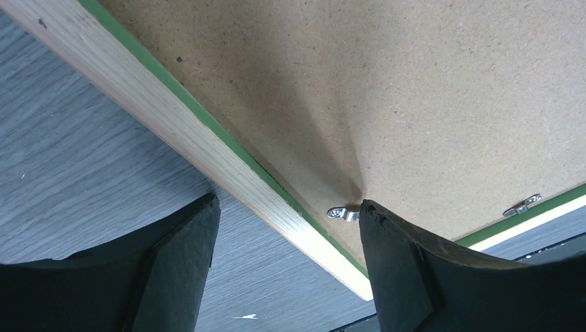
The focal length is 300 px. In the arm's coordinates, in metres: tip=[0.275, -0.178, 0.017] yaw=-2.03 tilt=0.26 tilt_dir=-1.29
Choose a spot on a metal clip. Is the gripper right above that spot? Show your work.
Metal clip: pixel (336, 212)
Where the gripper would land: (286, 203)
Gap right in the image ≈ 0.029 m
Gap up in the image ≈ -0.019 m
Image right, in the arm's axes = (cos(yaw), sin(yaw)) = (cos(-2.03), sin(-2.03)) = (-0.443, -0.896)
Image up, in the arm's axes = (-sin(yaw), cos(yaw)) = (0.896, -0.443)
Move = gap right × image right + gap up × image up = 0.029 × (-0.443, -0.896) + (-0.019) × (0.896, -0.443) = (-0.030, -0.018) m
Target = tip + move = (0.275, -0.178) + (-0.030, -0.018) = (0.245, -0.196) m
Length of the move = √((-0.030)² + (-0.018)²) = 0.035 m
Lined up (within 0.02 m)? 0.035 ≥ 0.02, so no
